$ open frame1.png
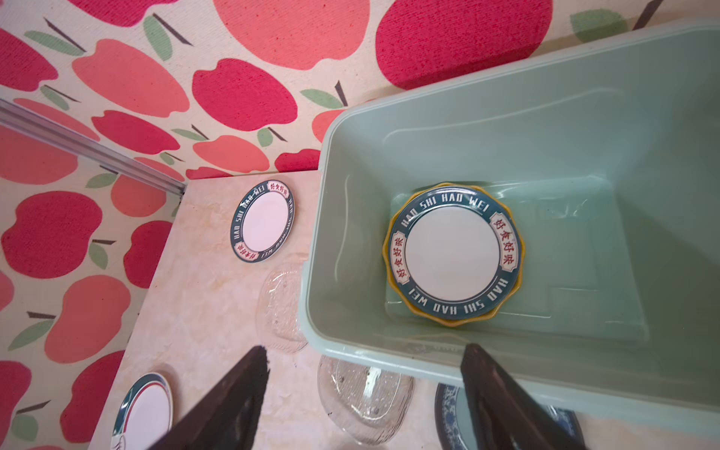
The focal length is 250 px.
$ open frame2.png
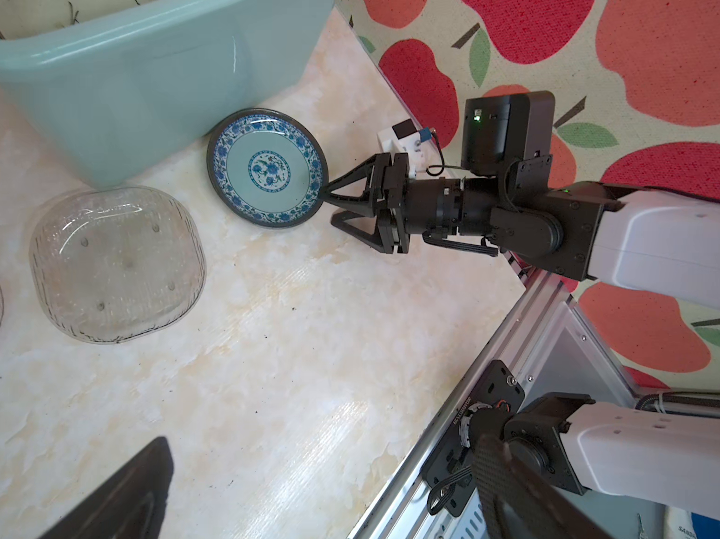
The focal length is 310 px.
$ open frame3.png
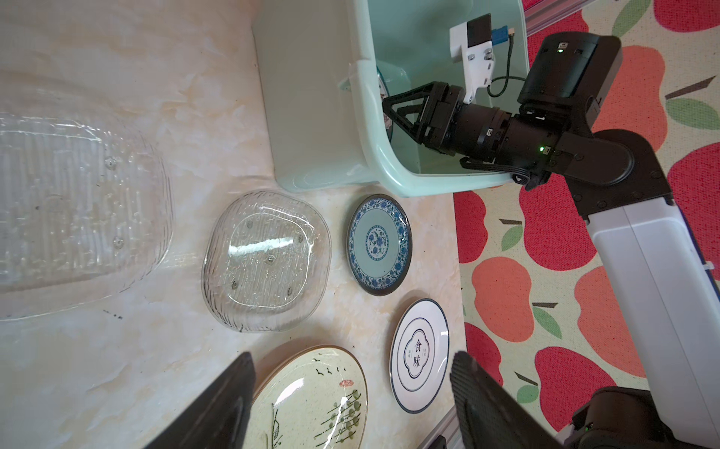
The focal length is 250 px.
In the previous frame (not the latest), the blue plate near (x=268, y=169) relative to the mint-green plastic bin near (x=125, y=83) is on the right.
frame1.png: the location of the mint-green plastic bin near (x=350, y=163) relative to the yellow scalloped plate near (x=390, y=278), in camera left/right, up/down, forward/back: 2.3 inches to the left, 6.1 inches up and 2.0 inches back
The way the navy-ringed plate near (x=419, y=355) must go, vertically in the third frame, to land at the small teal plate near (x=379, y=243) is up.
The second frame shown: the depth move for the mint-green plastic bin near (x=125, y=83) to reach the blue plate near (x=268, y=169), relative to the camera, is farther
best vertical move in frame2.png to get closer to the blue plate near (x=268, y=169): up
